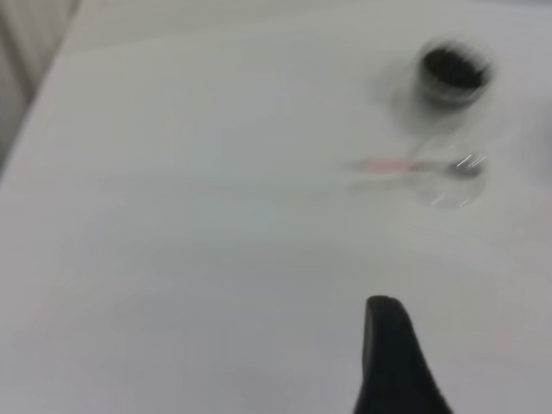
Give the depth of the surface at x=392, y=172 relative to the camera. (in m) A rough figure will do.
0.59
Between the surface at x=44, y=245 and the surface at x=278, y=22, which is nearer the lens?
surface at x=44, y=245
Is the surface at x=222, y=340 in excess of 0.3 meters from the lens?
yes
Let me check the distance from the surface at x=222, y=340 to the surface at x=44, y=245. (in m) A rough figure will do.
0.21
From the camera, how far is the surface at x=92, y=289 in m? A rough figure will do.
0.52
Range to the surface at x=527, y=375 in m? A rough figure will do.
0.49
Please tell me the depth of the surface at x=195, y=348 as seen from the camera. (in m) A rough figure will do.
0.49
